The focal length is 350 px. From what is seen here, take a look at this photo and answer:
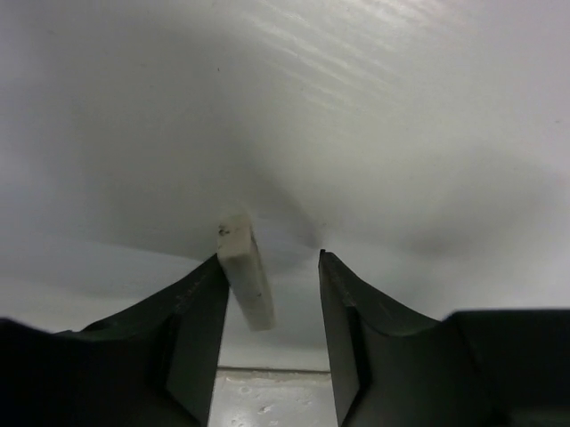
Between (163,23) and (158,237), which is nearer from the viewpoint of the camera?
(163,23)

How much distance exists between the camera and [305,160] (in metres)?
0.123

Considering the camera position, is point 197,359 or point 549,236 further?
point 549,236

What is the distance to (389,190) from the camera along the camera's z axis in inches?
5.48

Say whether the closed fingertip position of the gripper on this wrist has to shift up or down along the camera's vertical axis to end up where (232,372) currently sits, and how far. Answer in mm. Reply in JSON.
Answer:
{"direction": "down", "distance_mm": 79}

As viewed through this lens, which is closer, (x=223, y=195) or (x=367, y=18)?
(x=367, y=18)

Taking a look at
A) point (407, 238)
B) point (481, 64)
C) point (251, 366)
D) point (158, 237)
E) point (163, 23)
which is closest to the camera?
point (163, 23)

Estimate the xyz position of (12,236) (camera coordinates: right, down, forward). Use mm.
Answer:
(-97, 8, 121)

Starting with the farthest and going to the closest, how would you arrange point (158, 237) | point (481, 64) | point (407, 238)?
point (407, 238)
point (158, 237)
point (481, 64)

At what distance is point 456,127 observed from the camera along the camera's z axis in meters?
0.125

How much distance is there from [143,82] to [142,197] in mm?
41

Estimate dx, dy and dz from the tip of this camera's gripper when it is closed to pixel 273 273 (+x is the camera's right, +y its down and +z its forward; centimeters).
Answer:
(0.0, 0.9, 1.1)

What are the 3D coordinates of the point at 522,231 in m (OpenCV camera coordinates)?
(0.118, 0.009, 0.174)

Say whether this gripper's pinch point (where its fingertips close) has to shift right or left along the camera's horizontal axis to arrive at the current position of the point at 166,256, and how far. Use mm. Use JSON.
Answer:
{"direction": "left", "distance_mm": 43}

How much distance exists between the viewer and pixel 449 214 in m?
0.155

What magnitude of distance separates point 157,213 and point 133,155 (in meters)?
0.025

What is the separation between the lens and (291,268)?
0.160 meters

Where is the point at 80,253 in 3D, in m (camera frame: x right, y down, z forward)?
(-0.079, 0.015, 0.132)

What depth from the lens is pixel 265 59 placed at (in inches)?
3.85

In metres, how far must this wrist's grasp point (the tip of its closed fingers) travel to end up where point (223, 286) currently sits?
0.025

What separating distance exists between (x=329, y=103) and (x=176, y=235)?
7.5 centimetres

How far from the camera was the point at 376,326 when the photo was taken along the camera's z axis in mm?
64

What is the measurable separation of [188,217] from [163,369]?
66mm

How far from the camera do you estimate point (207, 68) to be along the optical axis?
0.317 ft

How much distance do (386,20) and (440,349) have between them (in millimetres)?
90

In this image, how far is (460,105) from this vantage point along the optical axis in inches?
4.68

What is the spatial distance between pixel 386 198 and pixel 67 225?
0.120 m
